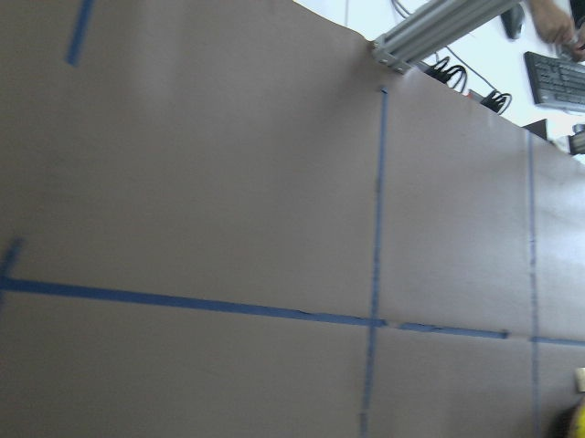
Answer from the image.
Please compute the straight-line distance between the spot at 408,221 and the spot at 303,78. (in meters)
0.234 m
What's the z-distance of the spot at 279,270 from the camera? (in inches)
18.3 in
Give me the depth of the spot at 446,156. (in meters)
0.644 m
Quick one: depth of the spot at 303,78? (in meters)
0.538 m
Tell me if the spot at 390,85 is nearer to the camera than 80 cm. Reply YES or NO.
YES
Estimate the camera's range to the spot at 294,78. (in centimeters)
53.2 cm
